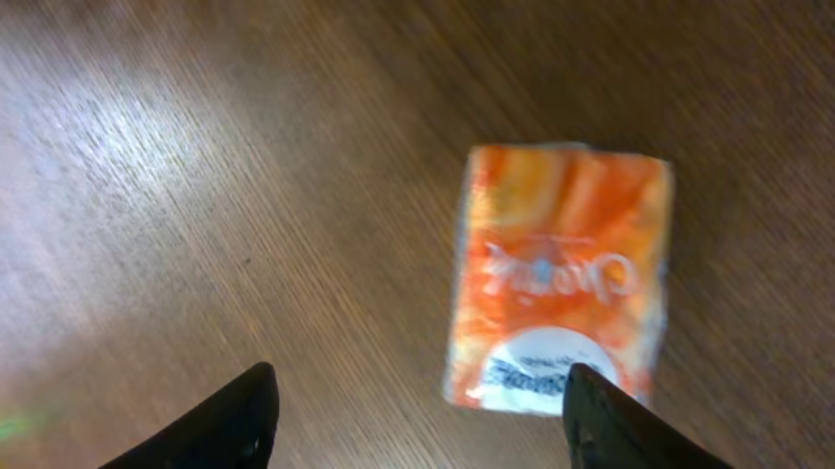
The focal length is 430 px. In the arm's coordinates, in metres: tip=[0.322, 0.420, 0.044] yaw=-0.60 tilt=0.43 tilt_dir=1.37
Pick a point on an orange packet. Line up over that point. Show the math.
Orange packet: pixel (561, 304)
Going straight down, the gripper lands at: (438, 333)
Offset right in the image ~ 0.036 m
Offset up in the image ~ 0.015 m
Image right, in the arm's axes = (cos(yaw), sin(yaw)) = (cos(-0.60), sin(-0.60)) = (0.825, -0.565)
Image up, in the arm's axes = (-sin(yaw), cos(yaw)) = (0.565, 0.825)
Move = offset right * image right + offset up * image up = 0.036 * (0.825, -0.565) + 0.015 * (0.565, 0.825) = (0.038, -0.008) m
Goal = tip + move = (0.322, 0.420) + (0.038, -0.008) = (0.360, 0.412) m
Distance to move = sqrt(0.038**2 + (-0.008)**2) = 0.039 m
Lined up before moving (within 0.02 m)? 0.039 >= 0.02, so no
